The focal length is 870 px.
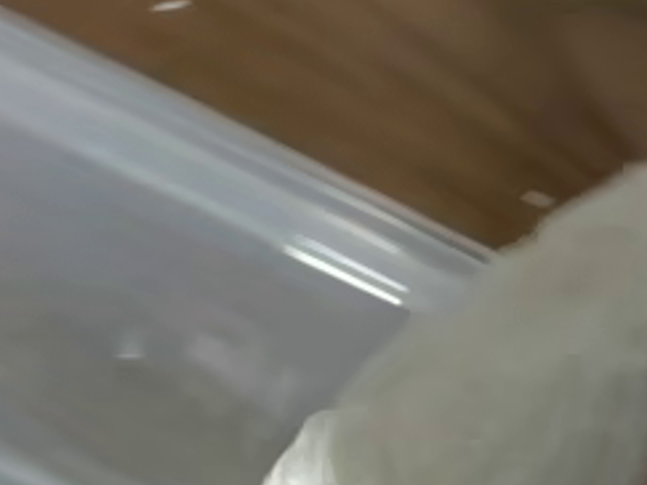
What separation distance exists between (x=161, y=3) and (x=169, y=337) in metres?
0.130

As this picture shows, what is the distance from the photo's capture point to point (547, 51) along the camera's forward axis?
1.159ft

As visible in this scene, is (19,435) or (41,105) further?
(41,105)

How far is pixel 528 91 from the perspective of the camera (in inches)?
13.78

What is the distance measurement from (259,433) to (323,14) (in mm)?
166

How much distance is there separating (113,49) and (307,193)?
93 millimetres

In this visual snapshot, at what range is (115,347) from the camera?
333mm

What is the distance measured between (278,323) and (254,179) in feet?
0.185

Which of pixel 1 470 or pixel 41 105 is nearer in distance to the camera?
pixel 1 470

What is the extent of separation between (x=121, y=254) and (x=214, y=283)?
3.6cm

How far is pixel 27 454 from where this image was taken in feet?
1.061

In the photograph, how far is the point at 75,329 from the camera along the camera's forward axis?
334mm

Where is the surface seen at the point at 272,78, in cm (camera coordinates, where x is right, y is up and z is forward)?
(-1.8, 6.3, 35.3)

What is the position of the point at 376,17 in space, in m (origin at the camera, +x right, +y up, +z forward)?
(0.023, 0.090, 0.357)

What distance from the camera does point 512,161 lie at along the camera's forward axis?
344mm

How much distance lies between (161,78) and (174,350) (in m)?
0.105

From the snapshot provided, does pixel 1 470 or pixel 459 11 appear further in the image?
pixel 459 11

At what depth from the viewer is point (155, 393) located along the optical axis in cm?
32.9

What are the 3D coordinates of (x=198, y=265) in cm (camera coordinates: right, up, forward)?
(-4.6, -0.9, 33.8)

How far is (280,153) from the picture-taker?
347mm

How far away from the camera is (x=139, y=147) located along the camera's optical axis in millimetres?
348
